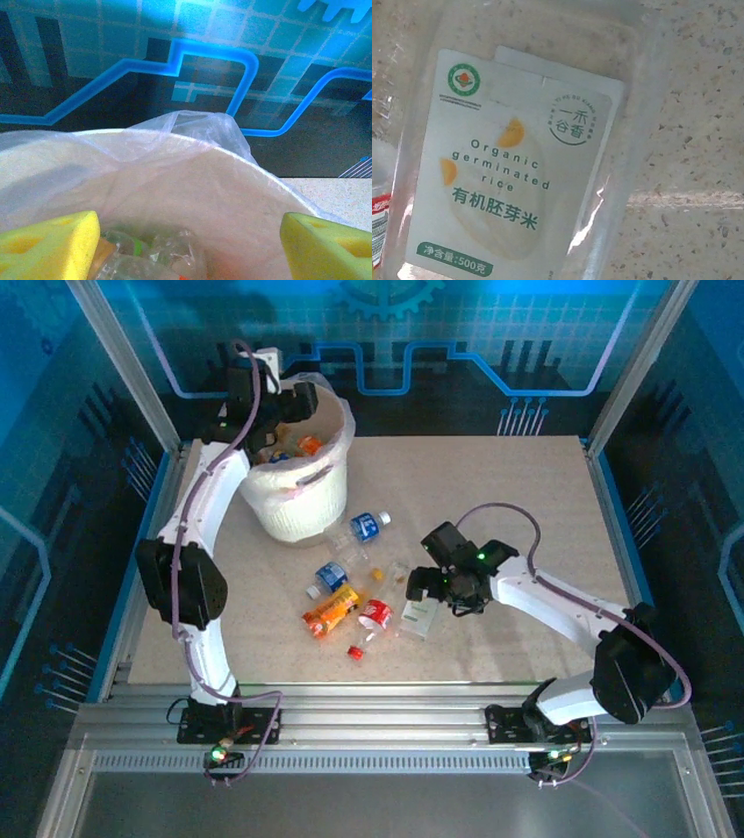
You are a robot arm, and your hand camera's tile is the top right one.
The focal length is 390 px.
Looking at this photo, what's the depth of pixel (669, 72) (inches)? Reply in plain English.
Looking through the camera, pixel (669, 72) is about 6.5in away.
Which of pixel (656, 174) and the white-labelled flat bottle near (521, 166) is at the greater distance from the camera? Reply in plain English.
Seen from the camera, of pixel (656, 174) and the white-labelled flat bottle near (521, 166) the further one is pixel (656, 174).
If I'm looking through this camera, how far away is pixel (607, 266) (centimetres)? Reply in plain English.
Measured from the camera, pixel (607, 266) is 20.0cm away.
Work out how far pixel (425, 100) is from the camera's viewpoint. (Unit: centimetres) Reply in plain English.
Pixel (425, 100) is at a depth of 13.5cm.
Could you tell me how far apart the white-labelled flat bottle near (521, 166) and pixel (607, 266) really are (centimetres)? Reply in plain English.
The distance from the white-labelled flat bottle near (521, 166) to pixel (607, 266) is 9.1cm.
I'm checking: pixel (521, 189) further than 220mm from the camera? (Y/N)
N.
